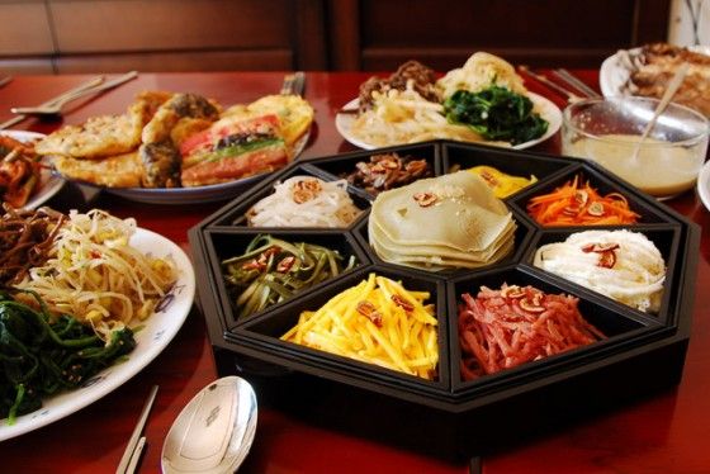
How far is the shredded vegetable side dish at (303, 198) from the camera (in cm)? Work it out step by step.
Opposite edges: (247, 212), (362, 212)
Physical size across the view ≈ 8.2 cm
Apparent size = 362 - 247 = 115 px
Focal length ≈ 830 px
Depth = focal length × physical size / apparent size = 830 × 8.2 / 115 = 59.2 cm
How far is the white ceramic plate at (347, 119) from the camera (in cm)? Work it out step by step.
Opposite edges: (334, 125), (562, 118)
Physical size across the view ≈ 21.1 cm
Apparent size = √((562 - 334)² + (125 - 118)²) = 228 px
Depth = focal length × physical size / apparent size = 830 × 21.1 / 228 = 76.8 cm
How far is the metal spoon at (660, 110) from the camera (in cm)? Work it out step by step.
Opposite edges: (686, 63), (633, 155)
Physical size across the view ≈ 8.8 cm
Apparent size = √((686 - 633)² + (155 - 63)²) = 106 px
Depth = focal length × physical size / apparent size = 830 × 8.8 / 106 = 68.9 cm
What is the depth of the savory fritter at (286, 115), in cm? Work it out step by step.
Opposite edges: (227, 108), (304, 135)
Physical size across the view ≈ 7.6 cm
Apparent size = √((304 - 227)² + (135 - 108)²) = 82 px
Depth = focal length × physical size / apparent size = 830 × 7.6 / 82 = 76.9 cm
